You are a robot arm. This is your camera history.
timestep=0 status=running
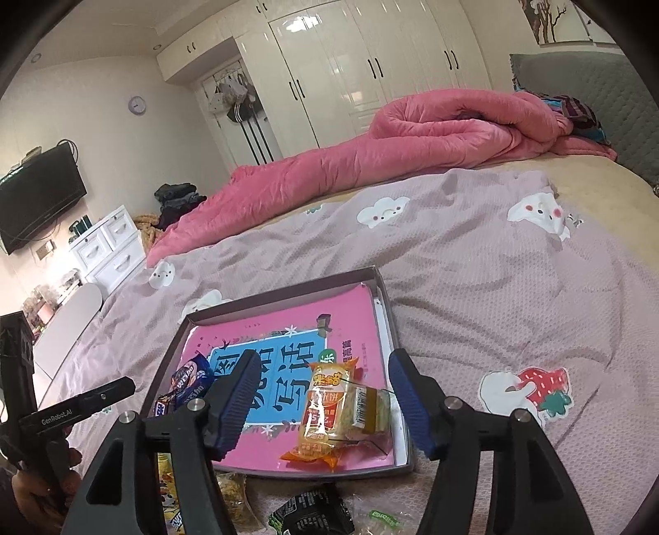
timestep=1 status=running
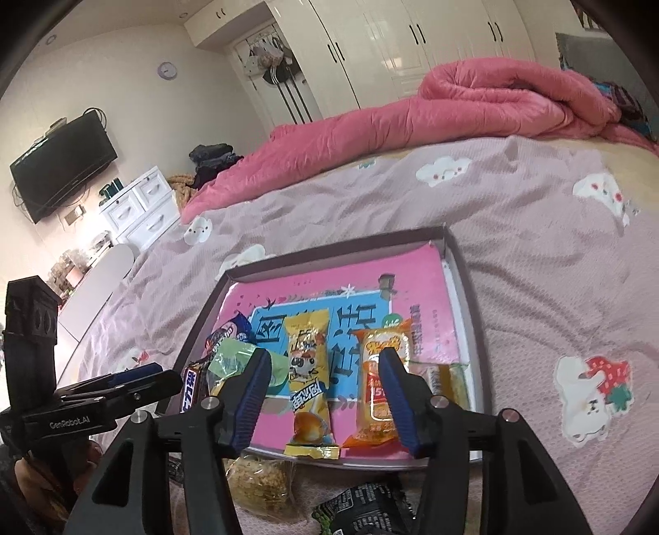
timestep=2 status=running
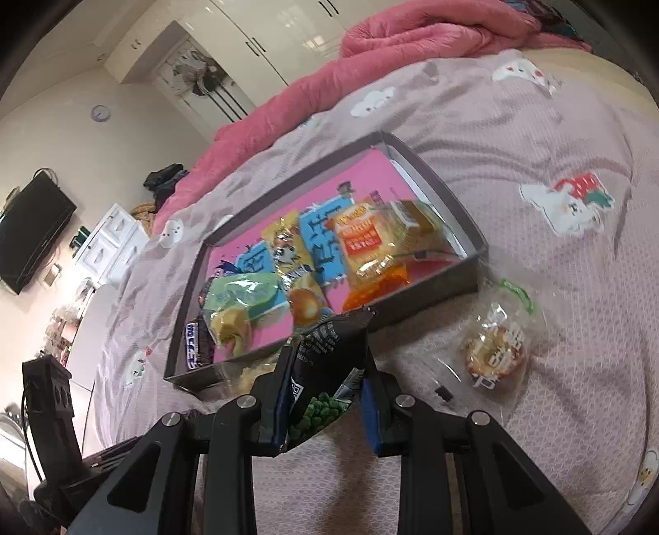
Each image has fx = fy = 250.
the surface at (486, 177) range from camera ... 0.170 m
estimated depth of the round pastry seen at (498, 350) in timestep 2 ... 0.088 m
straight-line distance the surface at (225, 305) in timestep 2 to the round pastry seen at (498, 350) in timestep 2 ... 0.216 m
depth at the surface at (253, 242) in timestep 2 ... 0.318 m
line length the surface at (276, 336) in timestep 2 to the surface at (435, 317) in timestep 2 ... 0.124 m
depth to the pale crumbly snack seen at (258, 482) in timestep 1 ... 0.126 m
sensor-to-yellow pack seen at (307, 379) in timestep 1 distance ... 0.177 m
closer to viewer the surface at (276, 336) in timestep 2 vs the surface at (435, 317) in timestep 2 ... The surface at (435, 317) in timestep 2
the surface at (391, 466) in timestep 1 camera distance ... 0.116 m
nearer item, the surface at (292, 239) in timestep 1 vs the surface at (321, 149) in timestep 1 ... The surface at (292, 239) in timestep 1
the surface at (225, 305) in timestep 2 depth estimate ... 0.224 m
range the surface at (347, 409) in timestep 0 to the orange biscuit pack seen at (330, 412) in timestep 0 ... 0.022 m
